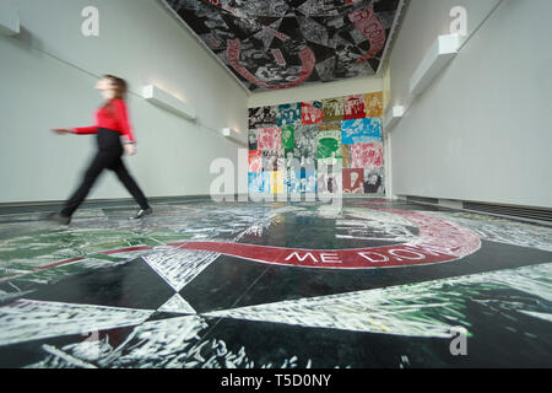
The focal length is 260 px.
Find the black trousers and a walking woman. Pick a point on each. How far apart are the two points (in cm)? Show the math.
Black trousers: at (102, 163), depth ~ 262.9 cm
Walking woman: at (107, 147), depth ~ 267.5 cm
Offset in the image plane ~ 17.3 cm
Depth offset = 267.5 - 262.9 = 4.6 cm
Straight-line distance = sqrt(offset in the image plane**2 + depth offset**2) = sqrt(17.3**2 + 4.6**2) = 17.9 cm
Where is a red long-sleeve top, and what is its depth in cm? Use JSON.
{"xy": [111, 120], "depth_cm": 273.3}
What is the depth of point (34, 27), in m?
3.548
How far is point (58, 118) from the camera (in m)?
3.784
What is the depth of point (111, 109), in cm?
273.0
